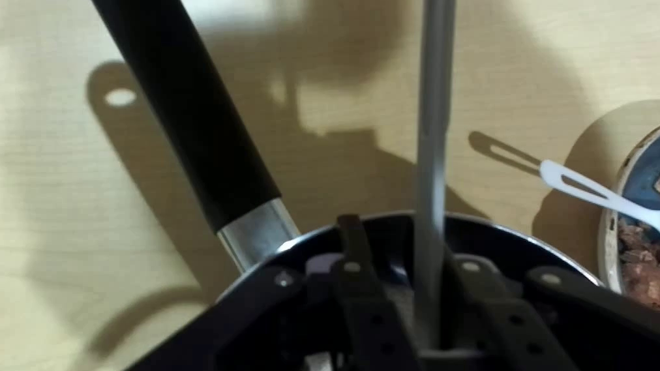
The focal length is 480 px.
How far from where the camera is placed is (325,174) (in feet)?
0.903

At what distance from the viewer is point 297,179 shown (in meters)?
0.271

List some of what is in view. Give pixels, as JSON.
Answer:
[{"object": "grey measuring spoon", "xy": [434, 113]}]

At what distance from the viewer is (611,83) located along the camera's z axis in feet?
1.100

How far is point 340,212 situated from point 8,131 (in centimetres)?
18.3

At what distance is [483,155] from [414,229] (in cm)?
15.0

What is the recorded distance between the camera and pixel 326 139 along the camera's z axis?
0.282 meters

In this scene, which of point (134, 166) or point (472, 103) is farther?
point (472, 103)

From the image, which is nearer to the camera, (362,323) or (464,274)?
(362,323)

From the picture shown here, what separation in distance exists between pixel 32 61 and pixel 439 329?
0.834 ft

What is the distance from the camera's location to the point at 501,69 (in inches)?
12.65

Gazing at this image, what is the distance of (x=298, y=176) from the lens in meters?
0.272

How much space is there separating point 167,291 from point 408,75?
192mm

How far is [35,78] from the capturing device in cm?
25.5

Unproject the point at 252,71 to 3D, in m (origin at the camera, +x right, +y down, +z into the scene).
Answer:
(-0.046, -0.067, 0.284)

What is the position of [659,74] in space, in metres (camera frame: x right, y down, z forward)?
(0.223, -0.075, 0.345)

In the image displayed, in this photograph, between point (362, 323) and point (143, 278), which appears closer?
point (362, 323)

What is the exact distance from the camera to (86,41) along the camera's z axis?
0.267 meters
